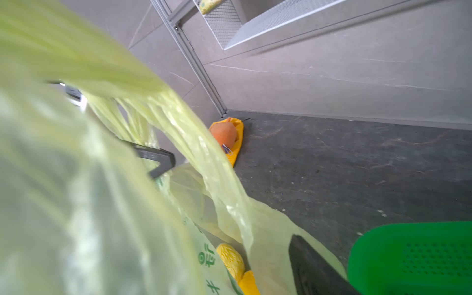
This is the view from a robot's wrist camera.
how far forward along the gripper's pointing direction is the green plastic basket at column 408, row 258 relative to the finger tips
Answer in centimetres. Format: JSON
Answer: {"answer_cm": 6.6}
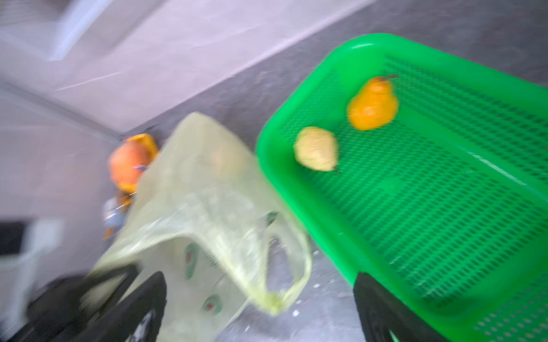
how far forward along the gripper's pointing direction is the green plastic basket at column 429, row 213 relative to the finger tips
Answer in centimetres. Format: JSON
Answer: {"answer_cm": 15.6}
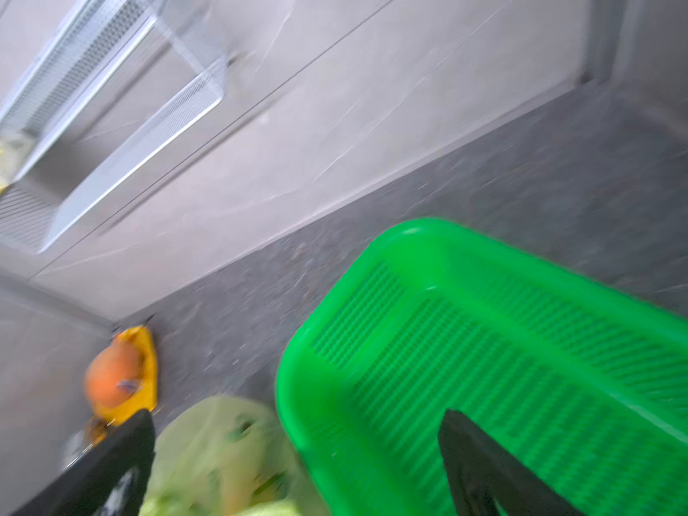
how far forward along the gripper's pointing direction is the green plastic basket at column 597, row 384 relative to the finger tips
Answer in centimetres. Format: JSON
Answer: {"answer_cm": 12.2}
